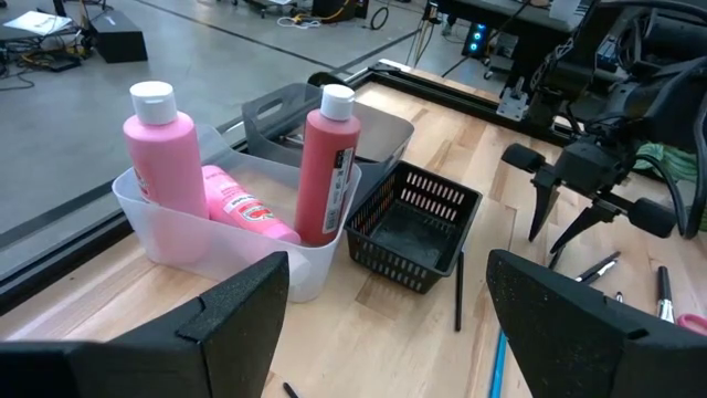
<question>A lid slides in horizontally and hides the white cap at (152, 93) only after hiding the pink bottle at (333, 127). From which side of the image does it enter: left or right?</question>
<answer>right</answer>
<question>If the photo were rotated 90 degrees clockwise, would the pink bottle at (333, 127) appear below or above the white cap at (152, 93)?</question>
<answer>below</answer>
